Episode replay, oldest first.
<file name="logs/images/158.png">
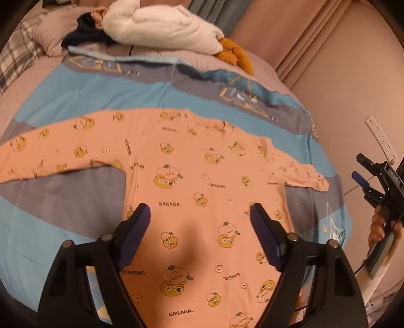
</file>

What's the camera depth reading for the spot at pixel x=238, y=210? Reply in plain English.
It's about 0.270m away.
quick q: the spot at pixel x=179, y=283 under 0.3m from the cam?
Yep
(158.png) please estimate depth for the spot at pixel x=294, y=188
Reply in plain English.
I'd say 0.385m.
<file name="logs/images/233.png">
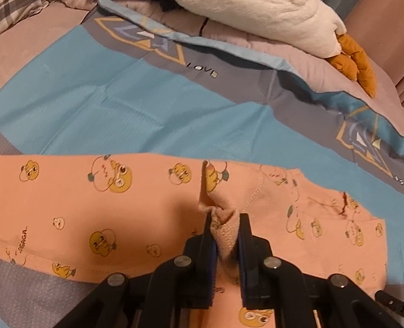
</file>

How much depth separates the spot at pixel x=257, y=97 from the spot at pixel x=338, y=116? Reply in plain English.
Close to 0.071m.
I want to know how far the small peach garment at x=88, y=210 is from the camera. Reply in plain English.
Around 0.183m.
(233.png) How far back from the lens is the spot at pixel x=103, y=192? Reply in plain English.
Close to 0.197m.
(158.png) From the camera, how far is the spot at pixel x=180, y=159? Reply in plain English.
About 0.281m.
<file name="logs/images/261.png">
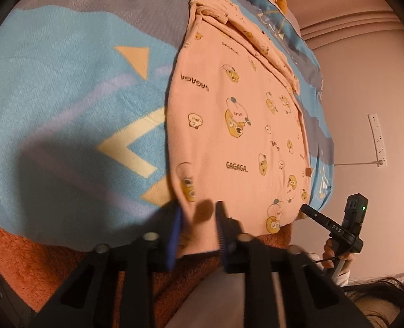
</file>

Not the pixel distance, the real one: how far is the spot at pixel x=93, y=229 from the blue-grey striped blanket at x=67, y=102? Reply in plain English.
I get 0.078m.
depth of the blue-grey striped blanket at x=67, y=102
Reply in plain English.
Maybe 0.068m.
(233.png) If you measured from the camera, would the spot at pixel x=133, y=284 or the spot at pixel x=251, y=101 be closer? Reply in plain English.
The spot at pixel x=133, y=284 sits closer.
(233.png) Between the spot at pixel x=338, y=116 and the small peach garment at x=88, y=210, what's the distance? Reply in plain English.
I get 0.534m.
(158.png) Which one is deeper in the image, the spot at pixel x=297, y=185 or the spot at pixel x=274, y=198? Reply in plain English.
the spot at pixel x=297, y=185
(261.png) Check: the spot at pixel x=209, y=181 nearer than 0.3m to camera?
Yep
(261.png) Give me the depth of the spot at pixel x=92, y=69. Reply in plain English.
0.077m from the camera.
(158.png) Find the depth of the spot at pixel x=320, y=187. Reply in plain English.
0.447m from the camera.
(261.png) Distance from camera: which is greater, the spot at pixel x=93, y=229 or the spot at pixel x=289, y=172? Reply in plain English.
The spot at pixel x=289, y=172 lies farther out.
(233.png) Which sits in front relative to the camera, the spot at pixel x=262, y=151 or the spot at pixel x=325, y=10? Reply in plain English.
Closer: the spot at pixel x=262, y=151
